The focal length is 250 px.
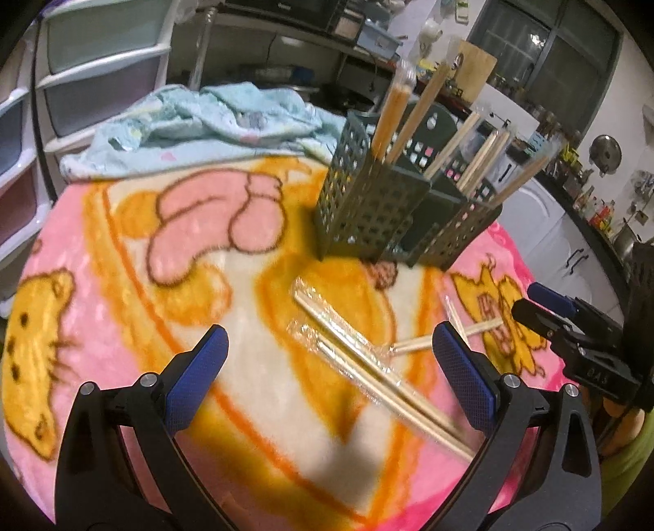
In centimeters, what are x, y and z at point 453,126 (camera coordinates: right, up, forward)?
(13.6, 14.3, 21.8)

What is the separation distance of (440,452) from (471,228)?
0.735ft

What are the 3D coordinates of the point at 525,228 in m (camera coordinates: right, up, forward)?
(1.151, 0.183, 1.120)

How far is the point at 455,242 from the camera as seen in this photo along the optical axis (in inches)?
10.18

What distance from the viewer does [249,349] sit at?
15.9cm

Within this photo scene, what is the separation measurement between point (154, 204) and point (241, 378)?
0.621 ft

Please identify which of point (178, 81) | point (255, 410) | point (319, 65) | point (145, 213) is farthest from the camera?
point (319, 65)

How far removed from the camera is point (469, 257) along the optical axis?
13.04 inches

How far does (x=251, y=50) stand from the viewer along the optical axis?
30.06 inches

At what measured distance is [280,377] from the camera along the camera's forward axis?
0.505 ft

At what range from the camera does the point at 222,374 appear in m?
0.141

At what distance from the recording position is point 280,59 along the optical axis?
0.912m

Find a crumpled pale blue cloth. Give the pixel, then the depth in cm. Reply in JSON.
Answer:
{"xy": [197, 122], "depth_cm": 27.5}

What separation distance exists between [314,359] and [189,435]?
0.102m

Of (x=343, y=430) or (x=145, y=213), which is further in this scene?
(x=145, y=213)

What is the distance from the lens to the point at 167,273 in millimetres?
171

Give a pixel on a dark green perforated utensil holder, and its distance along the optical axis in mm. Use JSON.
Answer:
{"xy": [379, 212], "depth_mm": 207}

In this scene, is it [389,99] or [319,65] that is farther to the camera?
[319,65]

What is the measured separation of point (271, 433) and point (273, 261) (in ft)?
0.458
